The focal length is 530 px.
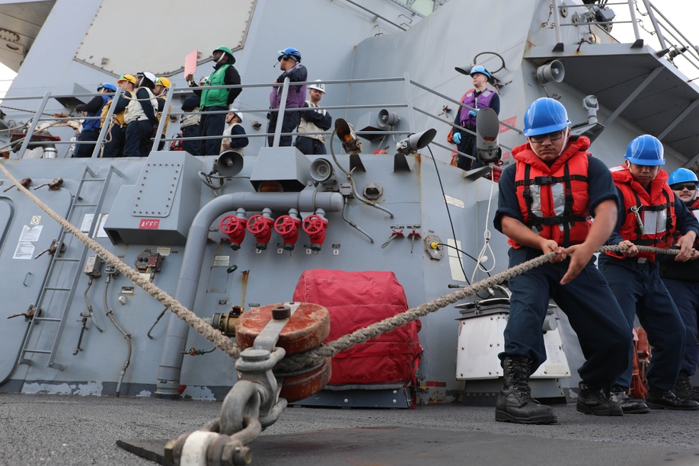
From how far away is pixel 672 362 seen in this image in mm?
3234

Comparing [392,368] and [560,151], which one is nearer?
[560,151]

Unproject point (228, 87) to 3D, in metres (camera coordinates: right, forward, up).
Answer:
(-1.19, 5.24, 1.43)

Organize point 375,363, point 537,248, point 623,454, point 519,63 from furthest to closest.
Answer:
point 519,63 → point 375,363 → point 537,248 → point 623,454

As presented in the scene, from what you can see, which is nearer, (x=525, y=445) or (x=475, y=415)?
(x=525, y=445)

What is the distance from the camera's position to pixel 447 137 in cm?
660

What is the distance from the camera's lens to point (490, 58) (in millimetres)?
6553

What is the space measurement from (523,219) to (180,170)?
336 centimetres

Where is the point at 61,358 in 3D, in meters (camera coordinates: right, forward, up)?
(-2.57, 4.75, -1.12)

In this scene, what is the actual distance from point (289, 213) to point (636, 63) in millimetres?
4678

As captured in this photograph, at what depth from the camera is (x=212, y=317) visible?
13.7 ft

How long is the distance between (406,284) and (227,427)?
137 inches

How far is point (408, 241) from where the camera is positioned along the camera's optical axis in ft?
15.2

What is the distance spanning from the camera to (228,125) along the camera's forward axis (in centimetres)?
626

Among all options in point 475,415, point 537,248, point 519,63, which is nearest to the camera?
point 537,248

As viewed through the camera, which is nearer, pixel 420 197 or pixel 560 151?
pixel 560 151

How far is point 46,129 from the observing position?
7190mm

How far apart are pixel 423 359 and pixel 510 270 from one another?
2271 mm

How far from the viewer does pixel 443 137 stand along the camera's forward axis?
22.3 feet

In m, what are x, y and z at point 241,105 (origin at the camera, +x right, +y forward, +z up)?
(-1.45, 7.15, 1.72)

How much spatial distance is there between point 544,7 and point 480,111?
2.72m

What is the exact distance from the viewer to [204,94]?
586cm

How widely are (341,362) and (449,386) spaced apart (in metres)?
1.09
